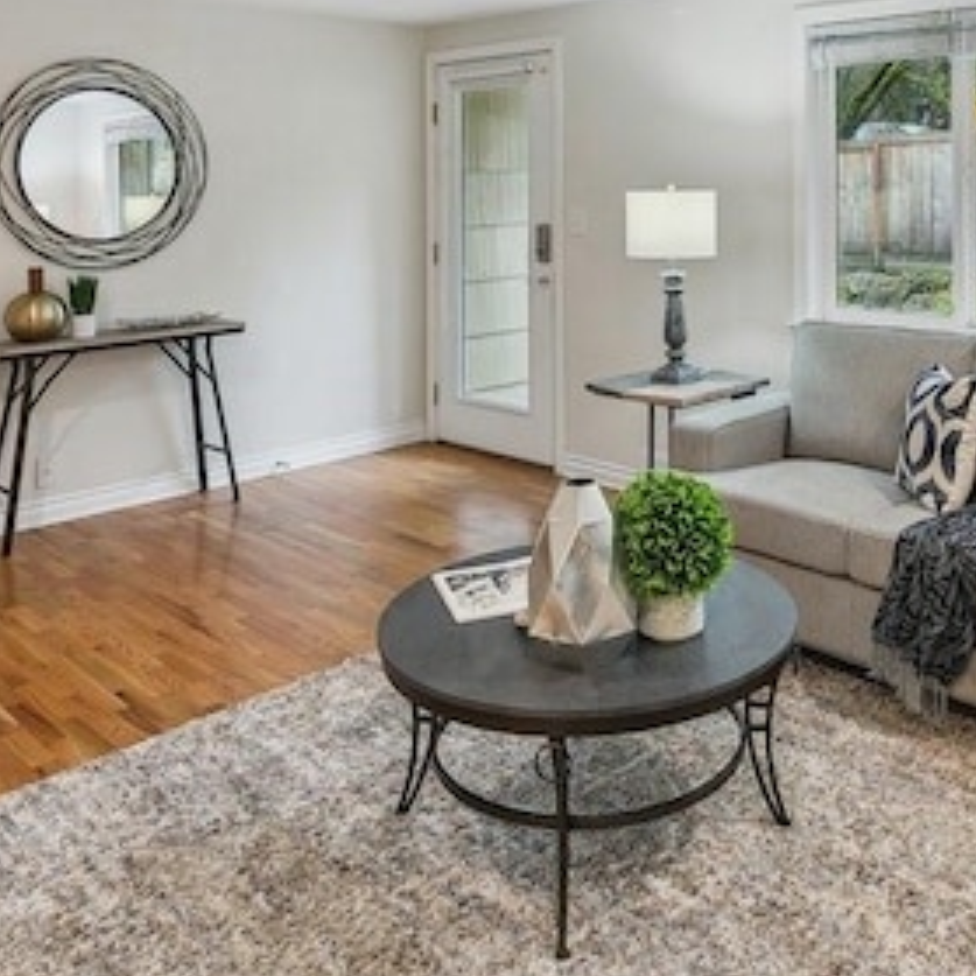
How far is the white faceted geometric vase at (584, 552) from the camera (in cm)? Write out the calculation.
Opposite edges: (564, 478), (600, 644)
Actual size: about 33.6 cm
Apparent size = sqrt((600 - 564)^2 + (644 - 478)^2) = 170 px
Focal length: about 1190 px
Distance from the camera = focal length * actual size / apparent size = 1190 * 33.6 / 170 = 235.2 cm
